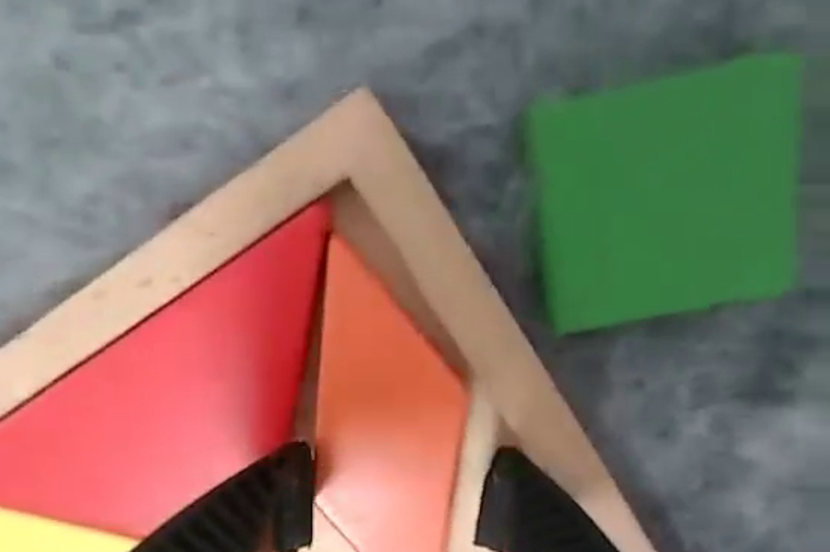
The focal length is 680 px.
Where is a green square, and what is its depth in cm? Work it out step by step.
Pixel: (664, 183)
Edge pixels: (654, 79), (695, 309)
Size in pixels = sqrt((695 - 654)^2 + (309 - 79)^2) = 234 px
Physical size: about 3.5 cm
Distance = focal length * physical size / size in pixels = 680 * 3.5 / 234 = 10.2 cm
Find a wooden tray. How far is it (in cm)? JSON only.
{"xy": [138, 291], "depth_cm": 11.7}
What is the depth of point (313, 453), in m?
0.128
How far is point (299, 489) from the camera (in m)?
0.113
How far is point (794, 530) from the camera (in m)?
0.124
